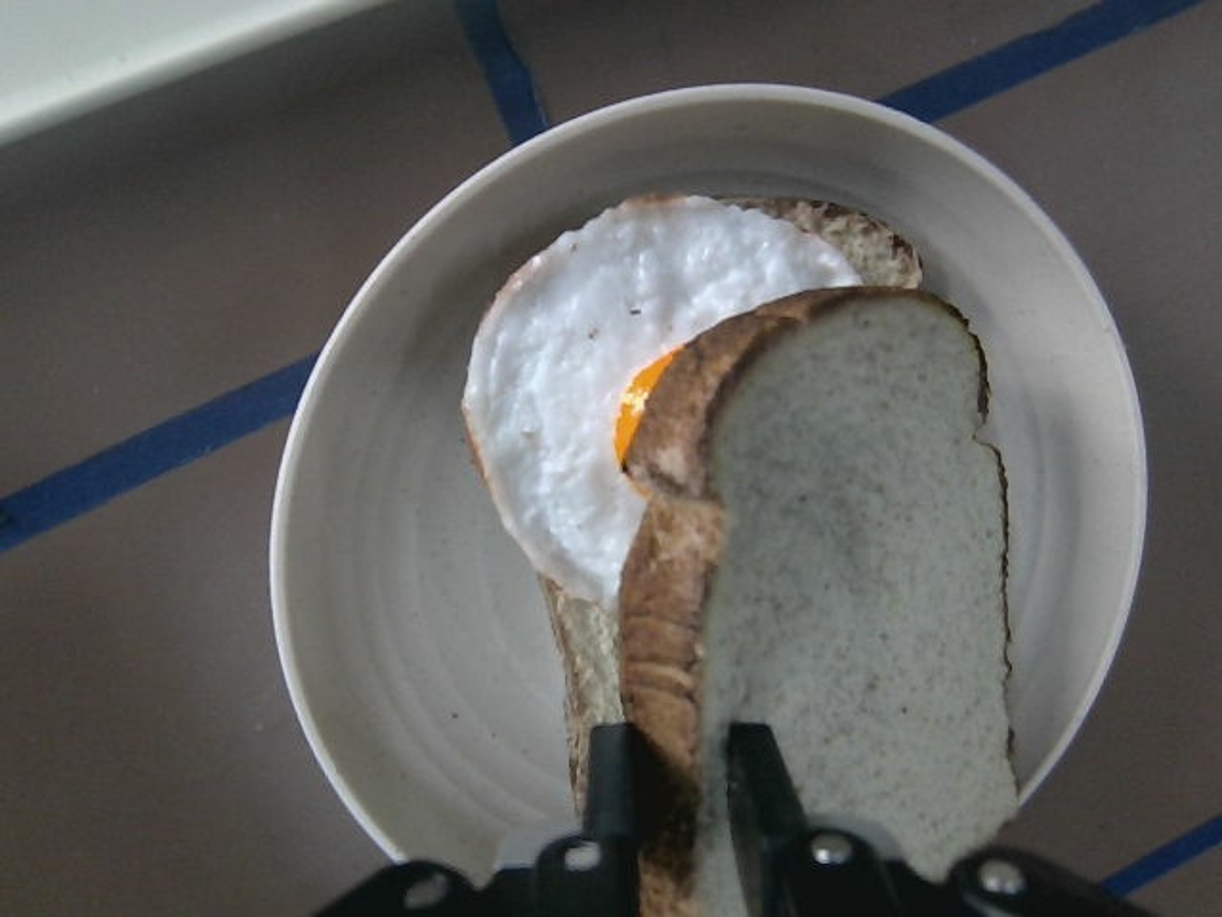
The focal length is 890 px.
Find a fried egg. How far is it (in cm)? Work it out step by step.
Location: (564, 365)
Edge pixels: (501, 517), (741, 208)
Span in pixels = sqrt((741 - 501)**2 + (517 - 208)**2) = 391 px
Physical span ~ 8.0 cm
Distance from the camera = focal length * physical span / span in pixels = 890 * 8.0 / 391 = 18.2 cm
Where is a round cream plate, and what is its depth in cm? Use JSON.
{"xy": [327, 575], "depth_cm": 18.2}
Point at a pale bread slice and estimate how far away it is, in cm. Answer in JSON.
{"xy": [841, 633], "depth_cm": 15.6}
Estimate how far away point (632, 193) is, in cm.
18.5
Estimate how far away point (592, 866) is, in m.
0.110
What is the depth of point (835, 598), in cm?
15.4
